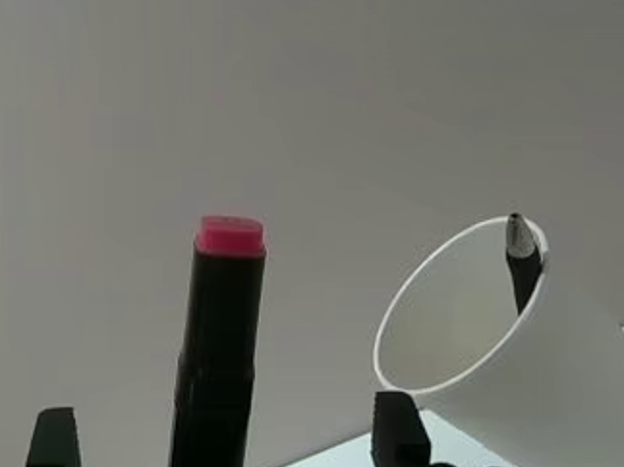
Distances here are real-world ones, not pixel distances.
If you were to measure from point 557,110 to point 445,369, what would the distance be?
12.4cm

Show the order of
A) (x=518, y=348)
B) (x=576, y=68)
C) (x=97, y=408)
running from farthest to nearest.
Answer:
1. (x=97, y=408)
2. (x=576, y=68)
3. (x=518, y=348)

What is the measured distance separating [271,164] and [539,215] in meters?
0.134

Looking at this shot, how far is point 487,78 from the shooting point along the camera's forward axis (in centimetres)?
34.2

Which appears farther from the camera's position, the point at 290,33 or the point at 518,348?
the point at 290,33

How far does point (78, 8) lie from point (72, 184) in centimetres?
11.7

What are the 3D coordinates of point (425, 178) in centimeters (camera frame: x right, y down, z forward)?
(5.5, -2.7, 38.3)

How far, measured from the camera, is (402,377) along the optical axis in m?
0.340

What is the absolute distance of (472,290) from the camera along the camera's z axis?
360mm

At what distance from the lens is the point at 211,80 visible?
0.372 metres

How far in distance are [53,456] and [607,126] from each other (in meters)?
0.280

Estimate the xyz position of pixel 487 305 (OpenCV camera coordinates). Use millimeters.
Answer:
(78, 33, 361)

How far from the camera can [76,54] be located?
1.242 feet

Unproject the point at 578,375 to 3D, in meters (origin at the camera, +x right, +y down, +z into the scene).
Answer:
(0.096, 0.051, 0.295)

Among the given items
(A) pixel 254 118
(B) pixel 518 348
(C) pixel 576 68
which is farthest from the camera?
(A) pixel 254 118

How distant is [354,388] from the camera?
0.500m

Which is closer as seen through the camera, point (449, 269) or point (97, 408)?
point (449, 269)

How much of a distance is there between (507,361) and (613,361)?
0.049m

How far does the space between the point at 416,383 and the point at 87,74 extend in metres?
0.224

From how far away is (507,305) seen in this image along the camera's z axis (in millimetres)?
359

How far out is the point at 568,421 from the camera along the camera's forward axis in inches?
11.80

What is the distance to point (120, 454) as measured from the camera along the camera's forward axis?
62.1 cm
